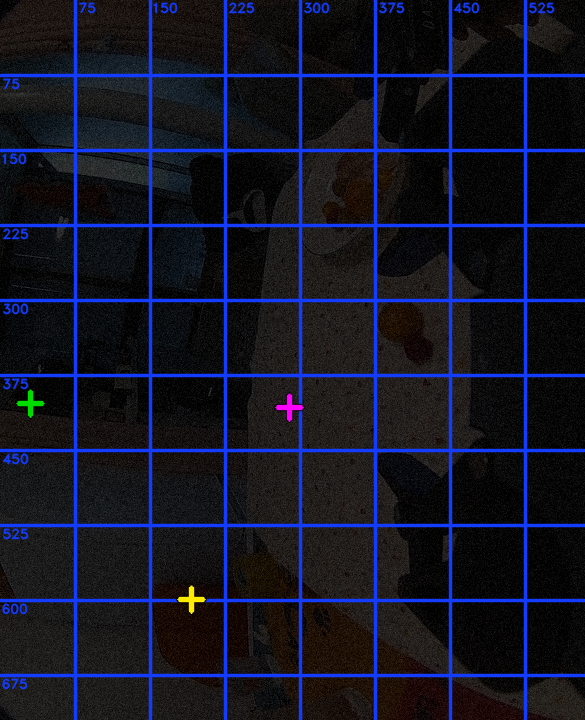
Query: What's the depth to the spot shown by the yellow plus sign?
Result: about 31.2 in
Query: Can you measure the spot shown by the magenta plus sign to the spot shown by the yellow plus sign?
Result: about 31.2 in
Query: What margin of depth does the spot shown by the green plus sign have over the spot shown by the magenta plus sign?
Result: about 40.2 in
